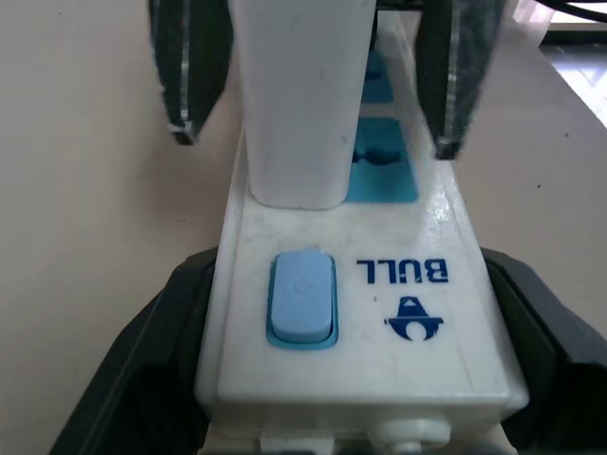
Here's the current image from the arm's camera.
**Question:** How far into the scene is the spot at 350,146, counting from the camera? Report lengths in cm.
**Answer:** 8.2 cm

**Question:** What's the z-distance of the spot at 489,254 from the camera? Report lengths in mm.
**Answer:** 84 mm

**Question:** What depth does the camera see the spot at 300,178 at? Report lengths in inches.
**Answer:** 3.3 in

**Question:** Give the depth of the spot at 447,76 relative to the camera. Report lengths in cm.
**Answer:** 7.4 cm

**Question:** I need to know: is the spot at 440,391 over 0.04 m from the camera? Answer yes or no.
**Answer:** Yes

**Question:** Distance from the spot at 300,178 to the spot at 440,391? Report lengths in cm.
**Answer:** 5.0 cm

